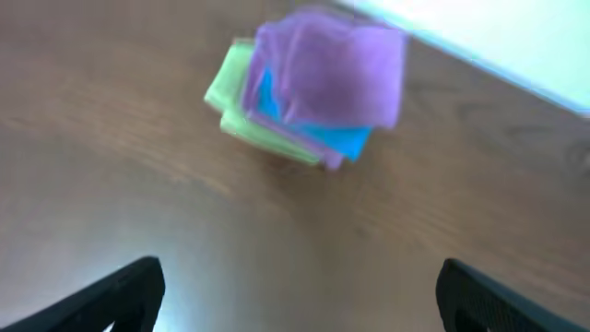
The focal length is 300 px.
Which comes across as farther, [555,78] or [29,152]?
[555,78]

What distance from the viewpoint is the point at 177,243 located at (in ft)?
1.108

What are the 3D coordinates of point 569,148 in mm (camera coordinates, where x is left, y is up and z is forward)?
(-494, 34, 539)

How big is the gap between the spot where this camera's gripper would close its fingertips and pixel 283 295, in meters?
0.286

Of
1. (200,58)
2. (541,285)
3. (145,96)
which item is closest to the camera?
(145,96)

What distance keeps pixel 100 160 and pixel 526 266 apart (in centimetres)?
61.1

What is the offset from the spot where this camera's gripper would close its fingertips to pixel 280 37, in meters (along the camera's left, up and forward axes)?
(0.015, 0.156, 0.188)

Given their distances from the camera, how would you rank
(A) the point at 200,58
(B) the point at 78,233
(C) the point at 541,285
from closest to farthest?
1. (B) the point at 78,233
2. (A) the point at 200,58
3. (C) the point at 541,285

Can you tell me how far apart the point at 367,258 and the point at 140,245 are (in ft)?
0.899

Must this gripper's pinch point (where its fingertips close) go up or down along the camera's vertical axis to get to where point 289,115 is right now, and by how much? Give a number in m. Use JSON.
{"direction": "up", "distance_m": 0.082}

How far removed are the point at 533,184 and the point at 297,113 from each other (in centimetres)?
45.6

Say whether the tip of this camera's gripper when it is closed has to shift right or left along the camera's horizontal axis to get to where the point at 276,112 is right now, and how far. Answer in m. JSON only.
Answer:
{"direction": "left", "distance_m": 0.022}

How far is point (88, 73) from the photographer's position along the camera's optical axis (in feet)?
1.159

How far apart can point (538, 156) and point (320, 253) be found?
0.434 m

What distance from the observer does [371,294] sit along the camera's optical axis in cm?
38.2

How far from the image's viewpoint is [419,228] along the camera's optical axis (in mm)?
422

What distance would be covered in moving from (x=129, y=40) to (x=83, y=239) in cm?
24.5

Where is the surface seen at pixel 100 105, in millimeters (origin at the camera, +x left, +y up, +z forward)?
(233, 72, 349)

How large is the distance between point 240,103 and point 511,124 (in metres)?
0.474

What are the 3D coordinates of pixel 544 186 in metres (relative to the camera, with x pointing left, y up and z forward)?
(-0.418, -0.034, 0.503)

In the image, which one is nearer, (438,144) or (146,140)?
(146,140)

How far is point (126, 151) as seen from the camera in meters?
0.345

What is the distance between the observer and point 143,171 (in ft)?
1.131

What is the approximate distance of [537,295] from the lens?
17.69 inches

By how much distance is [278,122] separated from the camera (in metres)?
0.325

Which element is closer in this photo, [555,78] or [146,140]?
[146,140]

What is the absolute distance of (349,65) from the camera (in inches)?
12.20
